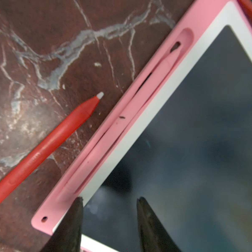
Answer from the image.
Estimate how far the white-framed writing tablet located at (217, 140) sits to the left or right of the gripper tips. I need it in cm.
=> right 8.3
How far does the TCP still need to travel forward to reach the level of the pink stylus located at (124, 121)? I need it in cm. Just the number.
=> 1.9
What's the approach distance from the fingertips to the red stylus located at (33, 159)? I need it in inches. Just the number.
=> 0.2
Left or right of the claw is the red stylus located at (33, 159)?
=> left
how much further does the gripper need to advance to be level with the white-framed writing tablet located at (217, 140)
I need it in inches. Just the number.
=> 1.2
